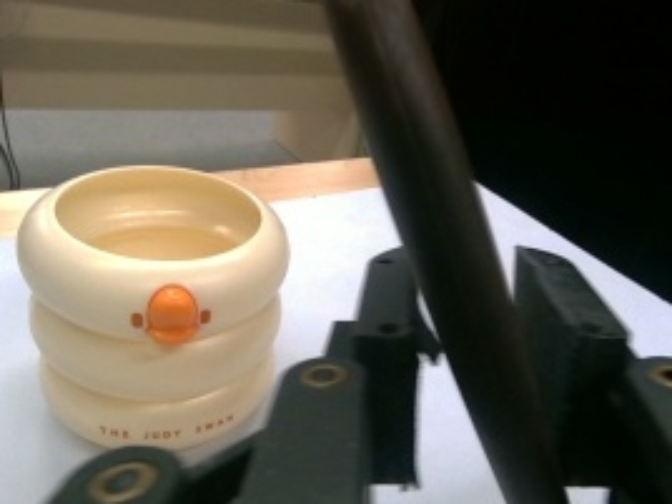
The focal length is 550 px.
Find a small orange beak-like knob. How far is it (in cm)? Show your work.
Position in the image: (174, 324)
Endpoints: (173, 287), (173, 342)
Size in the image = 342 - 287 = 55 px
Physical size ≈ 2.0 cm
Depth = focal length × physical size / size in the image = 550 × 2.0 / 55 = 20.0 cm
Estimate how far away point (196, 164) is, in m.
1.97
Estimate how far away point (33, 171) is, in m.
1.70
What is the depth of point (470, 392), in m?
0.07
